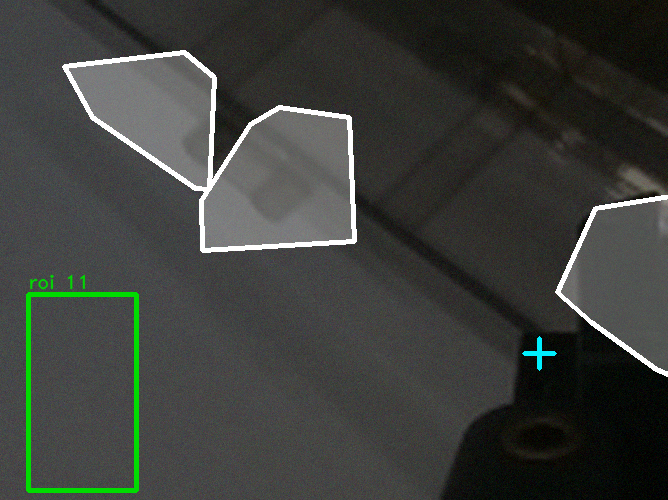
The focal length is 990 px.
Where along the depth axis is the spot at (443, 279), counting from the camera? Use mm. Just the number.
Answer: 197
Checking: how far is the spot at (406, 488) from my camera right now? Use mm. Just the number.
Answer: 234
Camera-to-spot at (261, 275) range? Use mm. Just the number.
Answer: 279
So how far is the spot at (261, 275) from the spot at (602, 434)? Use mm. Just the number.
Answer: 211
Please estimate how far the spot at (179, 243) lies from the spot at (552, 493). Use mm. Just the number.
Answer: 233
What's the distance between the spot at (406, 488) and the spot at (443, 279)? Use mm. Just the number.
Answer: 63
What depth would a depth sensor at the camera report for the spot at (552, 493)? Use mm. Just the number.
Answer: 66
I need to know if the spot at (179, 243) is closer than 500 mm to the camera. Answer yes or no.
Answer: yes
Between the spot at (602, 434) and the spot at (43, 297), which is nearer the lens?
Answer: spot at (602, 434)
